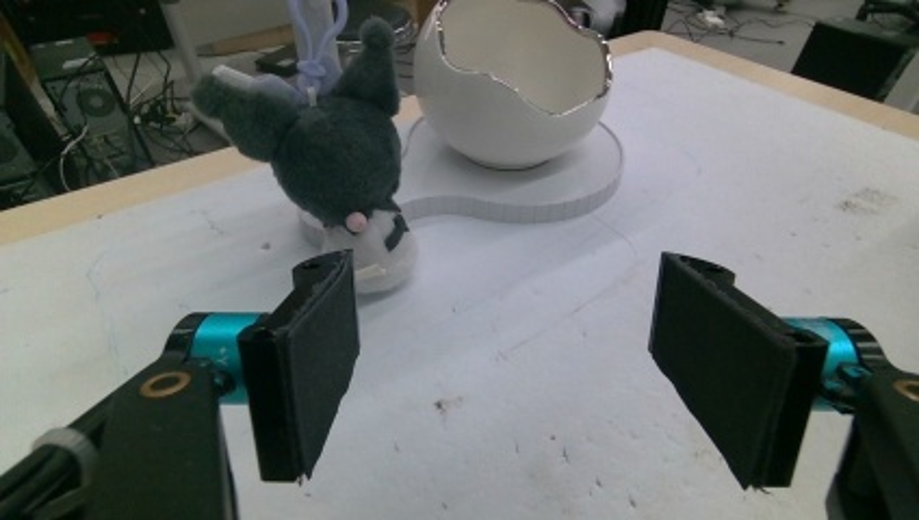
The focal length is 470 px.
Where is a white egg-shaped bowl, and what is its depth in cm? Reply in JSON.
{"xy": [512, 66], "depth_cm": 36.9}
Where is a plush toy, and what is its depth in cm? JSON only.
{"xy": [324, 135], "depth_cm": 20.8}
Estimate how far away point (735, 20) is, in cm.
272.8
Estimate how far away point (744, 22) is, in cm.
271.0
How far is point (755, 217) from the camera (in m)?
0.324
